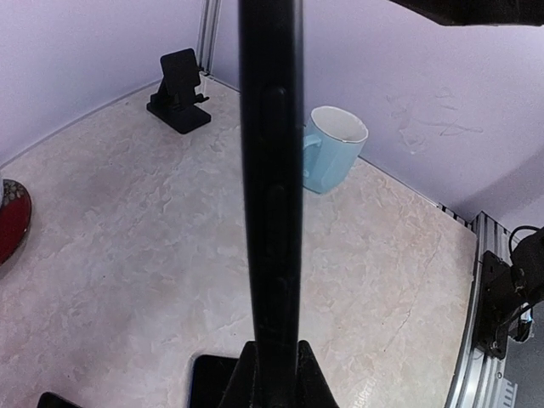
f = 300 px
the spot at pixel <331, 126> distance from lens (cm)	41
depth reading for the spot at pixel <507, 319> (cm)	33
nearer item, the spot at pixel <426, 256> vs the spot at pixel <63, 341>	spot at pixel <63, 341>
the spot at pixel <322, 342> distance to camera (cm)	30
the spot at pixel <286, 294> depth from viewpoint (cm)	5
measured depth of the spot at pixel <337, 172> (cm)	41
